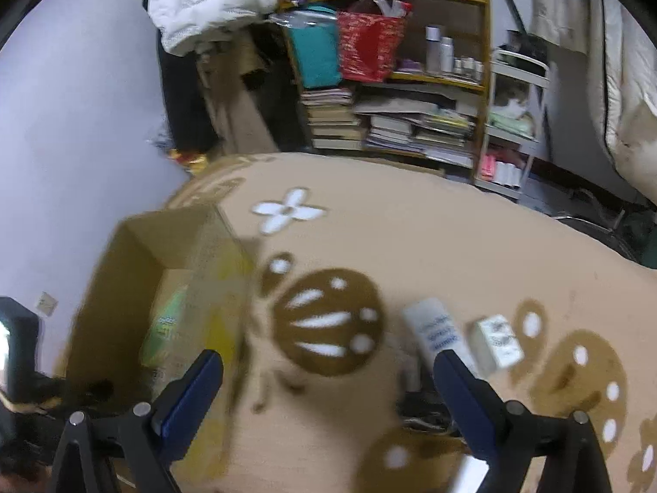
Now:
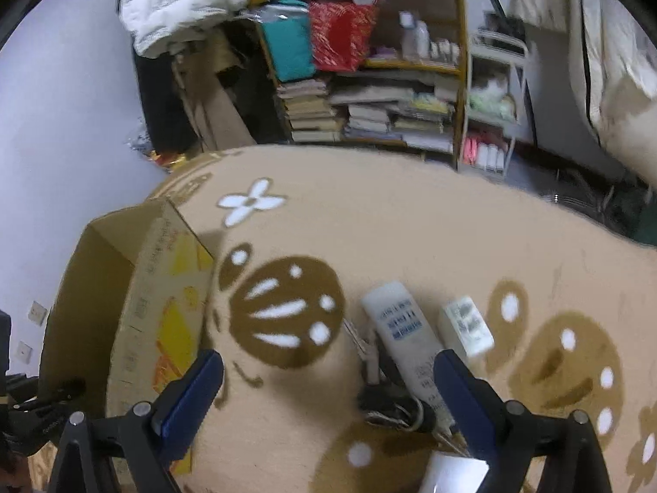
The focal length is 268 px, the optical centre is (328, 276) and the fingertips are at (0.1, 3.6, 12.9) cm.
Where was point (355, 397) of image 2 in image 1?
[394, 404]
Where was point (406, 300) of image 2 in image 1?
[443, 316]
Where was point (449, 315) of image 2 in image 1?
[484, 331]
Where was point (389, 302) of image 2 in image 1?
[428, 316]
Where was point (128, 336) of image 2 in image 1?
[177, 342]
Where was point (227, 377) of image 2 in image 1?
[266, 383]
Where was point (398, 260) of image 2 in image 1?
[432, 275]
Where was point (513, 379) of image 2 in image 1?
[533, 389]
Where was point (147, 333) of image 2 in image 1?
[194, 339]
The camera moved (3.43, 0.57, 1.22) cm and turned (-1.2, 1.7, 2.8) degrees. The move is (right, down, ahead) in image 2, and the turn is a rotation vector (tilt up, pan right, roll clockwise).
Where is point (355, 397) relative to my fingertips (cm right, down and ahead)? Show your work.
In image 1: (394, 404)
Lens distortion: too large to triangulate
Estimated depth ≈ 20.0 cm
Right of the camera ≈ 2.1 cm
Down from the camera ≈ 9.7 cm
Offset = (right, down, depth) - fingertips = (2.1, 9.7, 20.0) - (0.1, 3.6, 12.9) = (2.0, 6.1, 7.1) cm
Between the fingers? no
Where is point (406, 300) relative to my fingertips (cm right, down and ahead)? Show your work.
In image 1: (443, 316)
Lens distortion: too large to triangulate
Estimated depth ≈ 21.5 cm
Right of the camera ≈ 6.4 cm
Down from the camera ≈ 2.0 cm
Offset = (right, down, depth) - fingertips = (6.4, 2.0, 21.5) - (0.1, 3.6, 12.9) = (6.3, -1.6, 8.6) cm
Between the fingers? no
